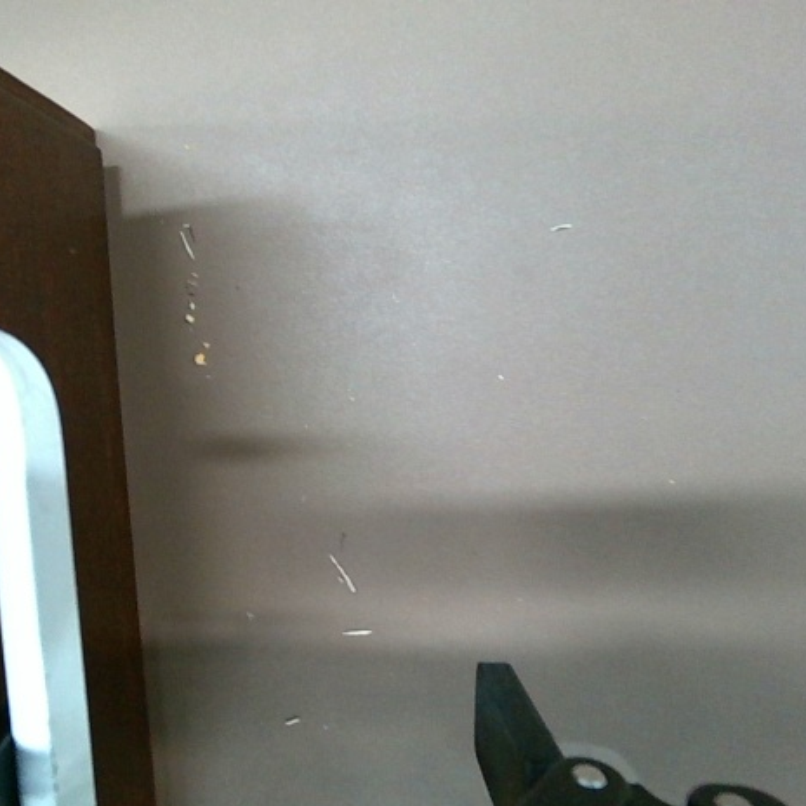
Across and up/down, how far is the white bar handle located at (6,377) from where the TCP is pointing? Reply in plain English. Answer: Needs 1.7 inches to the left and 2.9 inches up to point at the white bar handle located at (6,377).
